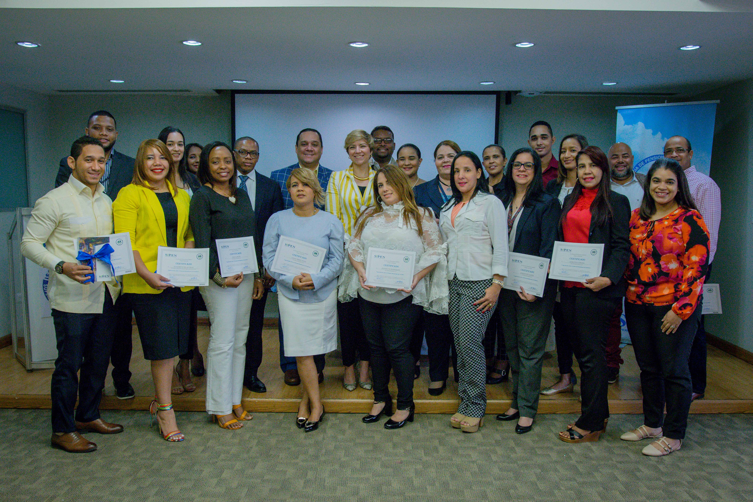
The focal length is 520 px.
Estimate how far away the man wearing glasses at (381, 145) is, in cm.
377.7
